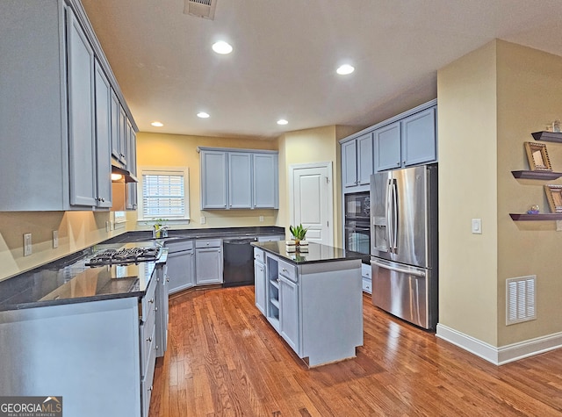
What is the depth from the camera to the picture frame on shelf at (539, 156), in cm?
262.7
